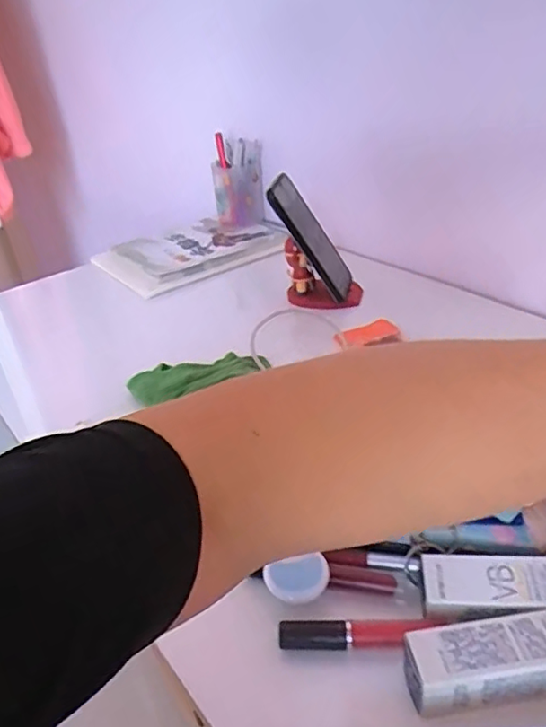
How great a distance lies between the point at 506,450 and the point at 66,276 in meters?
0.790

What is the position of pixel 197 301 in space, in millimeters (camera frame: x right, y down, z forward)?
(-126, -104, 964)

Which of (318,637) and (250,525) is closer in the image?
(250,525)

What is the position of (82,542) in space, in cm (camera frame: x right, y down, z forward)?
(-7.4, 7.0, 22.5)

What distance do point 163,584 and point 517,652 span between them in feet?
0.626

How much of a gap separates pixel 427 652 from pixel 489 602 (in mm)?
50

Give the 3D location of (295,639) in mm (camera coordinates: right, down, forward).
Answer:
(13, 162, 341)

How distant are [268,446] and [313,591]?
0.181 metres

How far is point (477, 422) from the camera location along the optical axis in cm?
21.1

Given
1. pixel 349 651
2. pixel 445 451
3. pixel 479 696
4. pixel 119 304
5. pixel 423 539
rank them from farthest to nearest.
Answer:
pixel 119 304 → pixel 423 539 → pixel 349 651 → pixel 479 696 → pixel 445 451

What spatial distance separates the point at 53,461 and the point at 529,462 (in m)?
0.171

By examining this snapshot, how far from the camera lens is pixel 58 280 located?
87.3cm

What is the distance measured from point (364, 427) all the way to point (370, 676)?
19.3 cm

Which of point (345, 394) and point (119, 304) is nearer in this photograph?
point (345, 394)

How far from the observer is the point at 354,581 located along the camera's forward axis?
37.1 cm

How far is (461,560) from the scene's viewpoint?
347 millimetres

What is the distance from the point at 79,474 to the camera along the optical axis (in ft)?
0.697

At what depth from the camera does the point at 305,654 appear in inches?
13.38

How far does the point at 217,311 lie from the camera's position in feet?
3.330

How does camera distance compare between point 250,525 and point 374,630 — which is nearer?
point 250,525

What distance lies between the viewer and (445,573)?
1.125ft

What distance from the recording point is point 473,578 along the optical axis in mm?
339

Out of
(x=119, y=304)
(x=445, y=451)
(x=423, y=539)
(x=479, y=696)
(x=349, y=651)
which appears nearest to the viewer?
(x=445, y=451)
